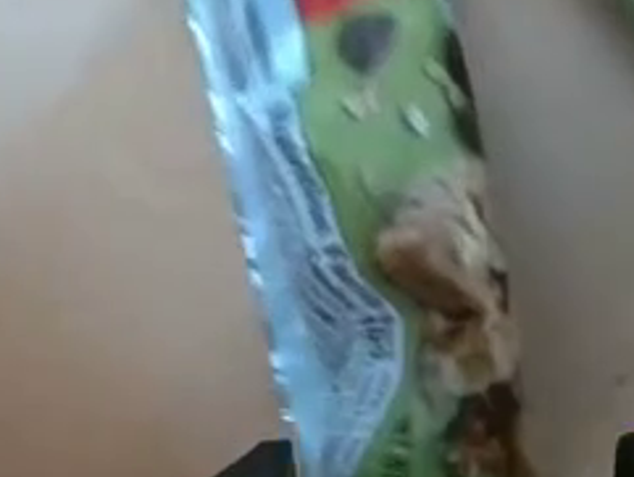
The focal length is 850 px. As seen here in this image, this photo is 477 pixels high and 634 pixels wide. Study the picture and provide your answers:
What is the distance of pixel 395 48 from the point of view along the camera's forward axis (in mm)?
104

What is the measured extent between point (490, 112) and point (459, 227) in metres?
0.028

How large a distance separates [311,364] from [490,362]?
0.073 ft

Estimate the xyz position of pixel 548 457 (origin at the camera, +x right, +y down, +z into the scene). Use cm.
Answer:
(3.4, 3.2, 12.0)

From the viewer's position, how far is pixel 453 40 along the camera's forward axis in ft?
0.350

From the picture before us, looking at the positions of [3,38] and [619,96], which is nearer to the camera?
[619,96]

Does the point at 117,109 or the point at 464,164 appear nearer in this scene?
the point at 464,164

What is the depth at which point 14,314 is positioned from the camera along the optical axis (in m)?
0.144

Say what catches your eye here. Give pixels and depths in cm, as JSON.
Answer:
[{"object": "green-and-red bar", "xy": [390, 283], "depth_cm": 10.3}]

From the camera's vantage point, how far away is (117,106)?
13.9 cm

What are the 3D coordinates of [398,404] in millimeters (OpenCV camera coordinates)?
(10, 21, 104)

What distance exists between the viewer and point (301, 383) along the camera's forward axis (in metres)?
0.108

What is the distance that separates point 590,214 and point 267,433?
59 mm

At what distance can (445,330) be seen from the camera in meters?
0.103

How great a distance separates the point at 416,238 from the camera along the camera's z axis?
10.2 centimetres

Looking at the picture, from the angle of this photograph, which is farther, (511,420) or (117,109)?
(117,109)

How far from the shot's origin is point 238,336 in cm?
13.3

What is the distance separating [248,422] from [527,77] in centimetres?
6.7
